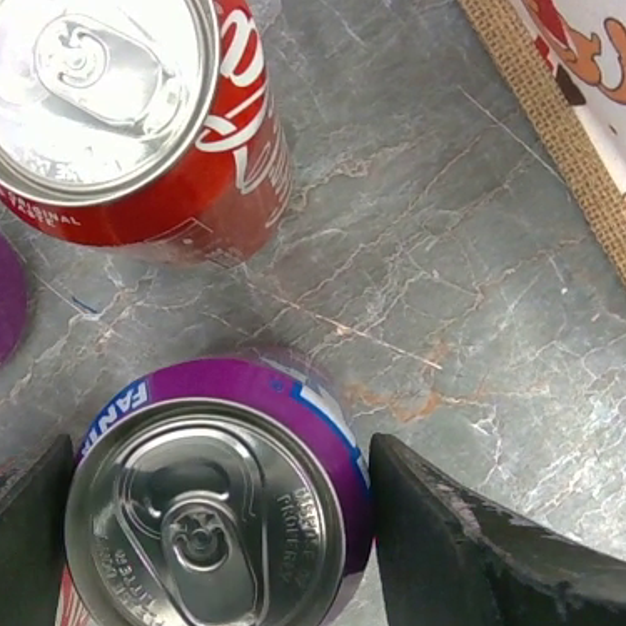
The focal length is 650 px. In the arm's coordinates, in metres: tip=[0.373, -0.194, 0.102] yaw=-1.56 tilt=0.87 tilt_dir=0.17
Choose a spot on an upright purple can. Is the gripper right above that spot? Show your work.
Upright purple can: at (219, 543)
Where the gripper would land: (221, 450)
Error right in the picture: about 0.006 m
Error up in the picture: about -0.012 m
Picture right, in the arm's axes = (cos(yaw), sin(yaw)) = (cos(-1.56), sin(-1.56)) = (0.011, -1.000)
Picture up, in the arm's axes = (-sin(yaw), cos(yaw)) = (1.000, 0.011)
Move = error right * picture right + error up * picture up = 0.006 * (0.011, -1.000) + (-0.012) * (1.000, 0.011) = (-0.012, -0.006) m
New position = tip + move = (0.373, -0.194) + (-0.012, -0.006) = (0.361, -0.200) m
Distance to move = sqrt((-0.012)^2 + (-0.006)^2) = 0.013 m
Lined up (within 0.02 m)? 0.013 < 0.02, so yes
